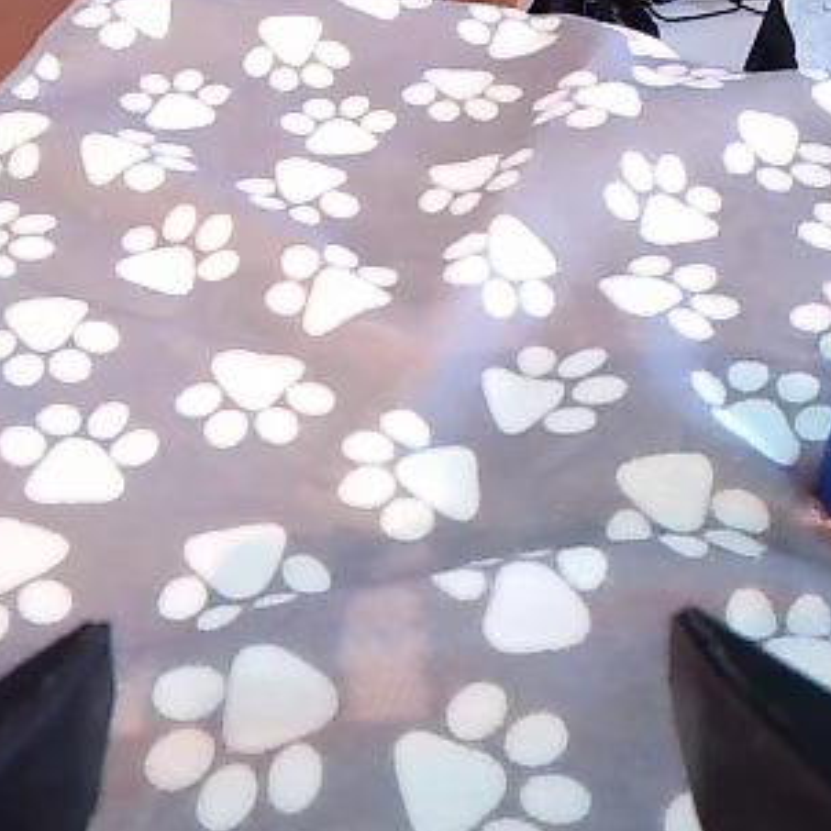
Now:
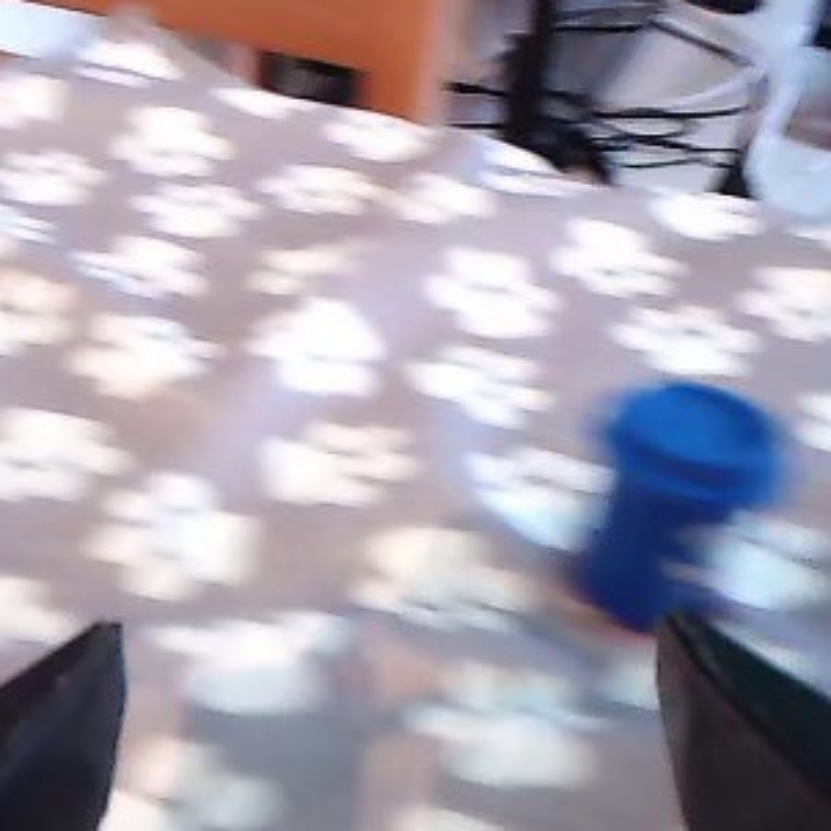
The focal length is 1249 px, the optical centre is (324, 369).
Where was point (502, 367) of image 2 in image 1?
[690, 276]
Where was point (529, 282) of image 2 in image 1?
[697, 182]
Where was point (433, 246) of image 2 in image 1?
[596, 151]
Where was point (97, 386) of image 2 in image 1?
[285, 321]
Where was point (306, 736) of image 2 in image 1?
[589, 672]
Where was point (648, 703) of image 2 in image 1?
out of view
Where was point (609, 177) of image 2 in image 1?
[651, 34]
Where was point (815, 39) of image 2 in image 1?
out of view
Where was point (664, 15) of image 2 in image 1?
out of view
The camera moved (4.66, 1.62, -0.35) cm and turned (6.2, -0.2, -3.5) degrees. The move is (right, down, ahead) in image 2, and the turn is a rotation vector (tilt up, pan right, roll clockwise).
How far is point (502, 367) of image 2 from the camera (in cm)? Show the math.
In image 1: (690, 276)
Lens distortion: small
With the camera's turn undone = (690, 276) rotated by (-6.2, 0.2, 3.5) degrees = (695, 434)
Parallax in x = 695 - 502 = 193 px
Pixels from centre = 695 - 324 = 371 px
Depth = (focal length * move right - pixels from centre * move ahead) / parallax = (1249 * 4.66 - 371 * (-0.35)) / 193 = (5820.34 - (-129.85)) / 193 = 5950.19 / 193 = 30.8 cm
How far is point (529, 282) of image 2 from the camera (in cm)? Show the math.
In image 1: (697, 182)
Lens distortion: small
With the camera's turn undone = (697, 182) rotated by (-6.2, 0.2, 3.5) degrees = (705, 341)
Parallax in x = 705 - 529 = 176 px
Pixels from centre = 705 - 324 = 381 px
Depth = (focal length * move right - pixels from centre * move ahead) / parallax = (1249 * 4.66 - 381 * (-0.35)) / 176 = (5820.34 - (-133.35)) / 176 = 5953.69 / 176 = 33.8 cm
